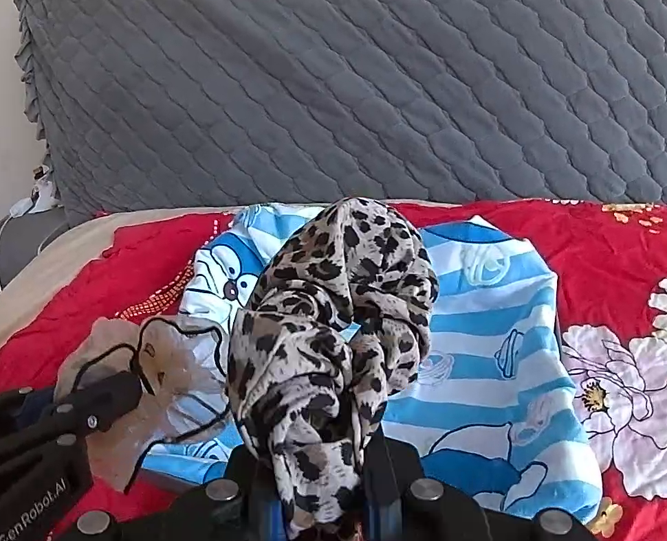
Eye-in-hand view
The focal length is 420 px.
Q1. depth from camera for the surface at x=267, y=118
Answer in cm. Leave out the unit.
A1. 59.0

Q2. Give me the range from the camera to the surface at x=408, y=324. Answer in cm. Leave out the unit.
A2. 10.9

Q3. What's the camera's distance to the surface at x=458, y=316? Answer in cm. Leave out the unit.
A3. 34.1

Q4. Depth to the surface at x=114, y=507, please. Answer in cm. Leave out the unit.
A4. 24.7

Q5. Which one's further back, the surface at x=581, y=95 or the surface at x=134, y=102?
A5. surface at x=134, y=102

